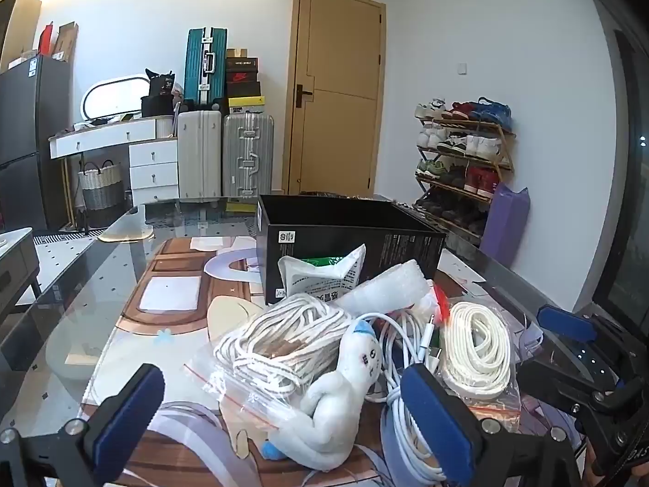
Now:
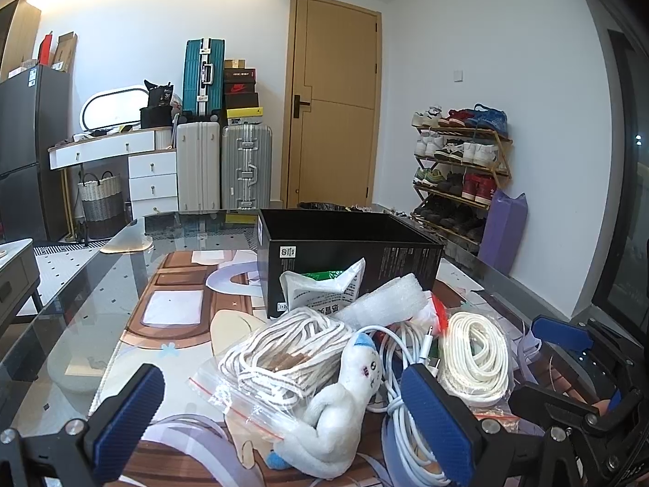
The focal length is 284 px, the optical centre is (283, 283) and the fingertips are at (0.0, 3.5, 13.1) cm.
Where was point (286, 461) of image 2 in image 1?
[282, 452]
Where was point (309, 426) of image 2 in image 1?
[305, 415]
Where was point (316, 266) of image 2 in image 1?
[315, 252]
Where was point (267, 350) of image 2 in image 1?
[263, 336]
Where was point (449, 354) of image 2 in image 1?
[450, 345]
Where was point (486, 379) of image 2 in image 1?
[487, 371]
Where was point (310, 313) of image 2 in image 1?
[309, 299]
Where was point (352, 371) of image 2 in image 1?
[351, 359]
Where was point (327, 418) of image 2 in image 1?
[324, 407]
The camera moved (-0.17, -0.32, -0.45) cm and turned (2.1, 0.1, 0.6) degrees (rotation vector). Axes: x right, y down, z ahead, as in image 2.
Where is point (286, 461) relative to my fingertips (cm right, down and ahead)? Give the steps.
In image 1: (282, 452)
Lens distortion: too large to triangulate
Depth: about 11.9 cm
Right of the camera: about 0.2 cm
Down from the camera: about 8.7 cm
Offset = (right, down, depth) - fingertips = (0.2, 8.7, 11.9) - (0.0, 3.5, 13.1) = (0.2, 5.2, -1.2) cm
Is that point where the fingertips would close? no
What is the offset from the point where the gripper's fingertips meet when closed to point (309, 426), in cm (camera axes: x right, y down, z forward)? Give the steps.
In image 1: (305, 415)
Lens distortion: too large to triangulate
Depth: about 12.7 cm
Right of the camera: about 1.3 cm
Down from the camera: about 7.1 cm
Offset = (right, down, depth) - fingertips = (1.3, 7.1, 12.7) - (0.0, 3.5, 13.1) = (1.3, 3.6, -0.4) cm
Is that point where the fingertips would close? no
